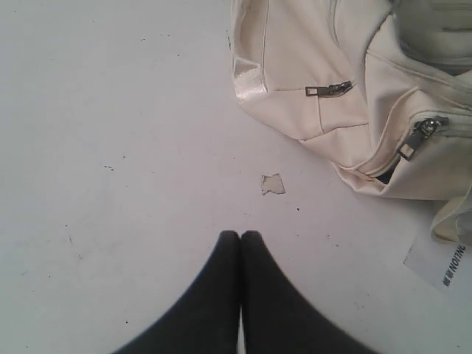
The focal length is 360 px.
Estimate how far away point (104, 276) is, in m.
0.250
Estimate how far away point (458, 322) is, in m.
0.261
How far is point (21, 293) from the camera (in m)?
0.236
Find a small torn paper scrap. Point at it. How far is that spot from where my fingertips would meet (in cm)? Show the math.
Where the fingertips would meet: pixel (239, 257), depth ≈ 12.0 cm
Small torn paper scrap: pixel (273, 185), depth ≈ 32.1 cm
Ahead = object depth - fingertip depth = 32.1 - 12.0 = 20.1 cm
Right of the fingertips ≈ 3.3 cm
Down from the fingertips ≈ -1.0 cm
Total distance = √(ahead² + right² + down²) = √(20.1² + 3.3² + (-1.0)²) = 20.4 cm
